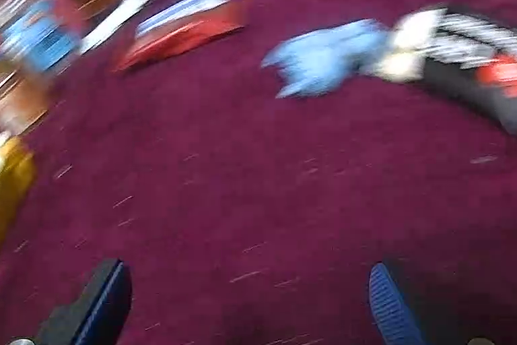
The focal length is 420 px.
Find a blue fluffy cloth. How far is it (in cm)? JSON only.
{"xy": [314, 63], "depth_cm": 28.5}
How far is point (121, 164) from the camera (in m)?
0.350
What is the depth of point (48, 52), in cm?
62.7
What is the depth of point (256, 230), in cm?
23.3
